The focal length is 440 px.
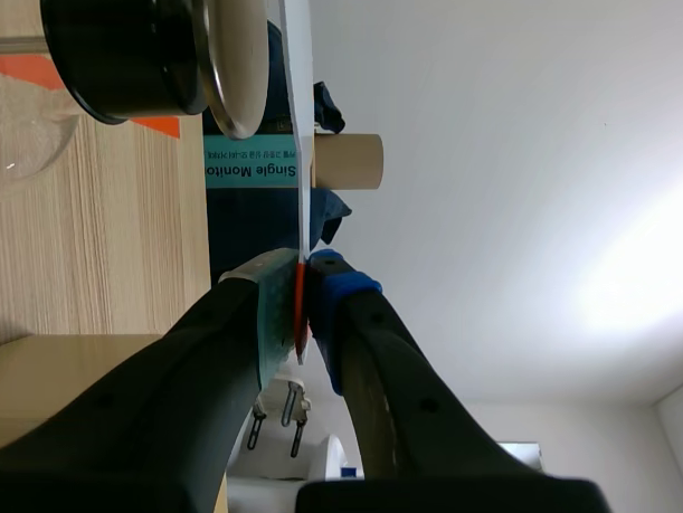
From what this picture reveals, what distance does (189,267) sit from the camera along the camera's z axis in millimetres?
440

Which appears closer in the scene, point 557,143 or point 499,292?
point 557,143

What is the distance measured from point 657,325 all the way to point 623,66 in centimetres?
120.8

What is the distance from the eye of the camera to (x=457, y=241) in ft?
4.452

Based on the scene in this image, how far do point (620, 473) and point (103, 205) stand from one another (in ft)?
8.799

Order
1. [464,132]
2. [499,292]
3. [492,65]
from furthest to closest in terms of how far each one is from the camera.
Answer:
[499,292], [464,132], [492,65]

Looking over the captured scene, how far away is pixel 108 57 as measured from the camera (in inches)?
3.68

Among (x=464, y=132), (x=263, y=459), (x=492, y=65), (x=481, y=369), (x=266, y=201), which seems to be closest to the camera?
(x=266, y=201)

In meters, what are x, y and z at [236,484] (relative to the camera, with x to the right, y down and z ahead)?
(-0.531, 1.153, 2.199)

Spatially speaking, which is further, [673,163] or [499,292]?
[499,292]

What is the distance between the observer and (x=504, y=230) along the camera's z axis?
1.311 meters

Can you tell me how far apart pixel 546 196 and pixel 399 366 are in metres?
1.264

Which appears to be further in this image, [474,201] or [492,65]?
[474,201]

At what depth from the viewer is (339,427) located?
245.7 cm

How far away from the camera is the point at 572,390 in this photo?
7.277ft

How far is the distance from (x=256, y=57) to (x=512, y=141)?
1065 millimetres

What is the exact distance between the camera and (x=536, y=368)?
2.027m

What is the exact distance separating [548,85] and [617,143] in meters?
0.265

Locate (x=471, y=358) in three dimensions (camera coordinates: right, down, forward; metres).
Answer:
(0.587, 0.461, 1.974)

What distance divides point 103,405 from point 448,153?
112.0 centimetres

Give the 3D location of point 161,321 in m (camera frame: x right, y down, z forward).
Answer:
(-0.156, 0.056, 0.380)

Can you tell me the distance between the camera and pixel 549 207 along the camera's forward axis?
1228 mm

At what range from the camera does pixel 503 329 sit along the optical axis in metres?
1.758
